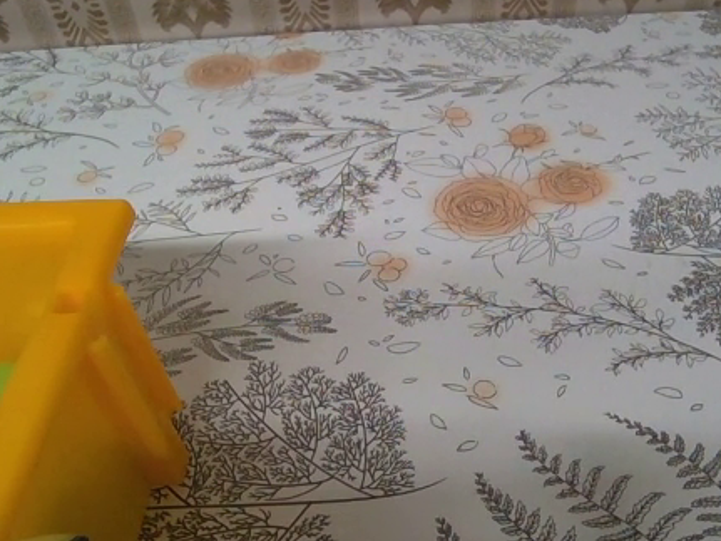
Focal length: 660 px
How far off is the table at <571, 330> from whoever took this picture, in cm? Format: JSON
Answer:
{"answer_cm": 22.1}
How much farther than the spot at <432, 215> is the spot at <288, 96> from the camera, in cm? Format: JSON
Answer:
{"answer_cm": 7.7}
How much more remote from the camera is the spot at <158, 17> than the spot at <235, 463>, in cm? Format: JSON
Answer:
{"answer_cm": 23.3}
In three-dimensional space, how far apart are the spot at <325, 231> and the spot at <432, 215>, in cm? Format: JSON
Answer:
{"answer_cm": 4.5}
